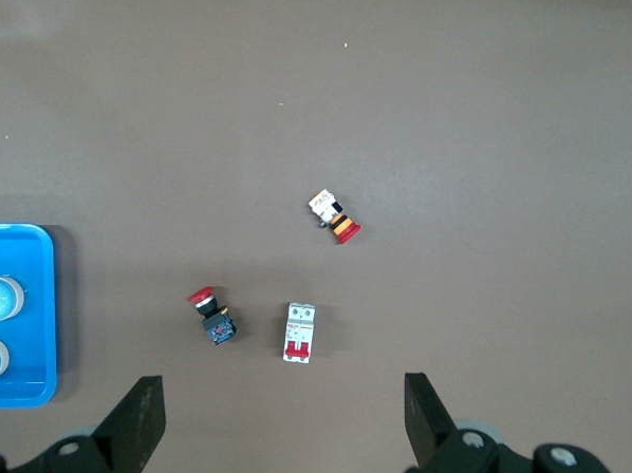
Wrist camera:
How distant is pixel (245, 415) from pixel (162, 79) in meters? Round it.

Estimated: 0.51 m.

So how far is pixel (141, 265) from pixel (277, 203) in meters? Round it.

That's roughly 0.22 m.

How far do you reckon pixel (203, 346) is from pixel (41, 243) in meters? Round it.

About 0.28 m.

What distance separates pixel (141, 265) from the camera in meters? Round it.

Approximately 0.60 m.

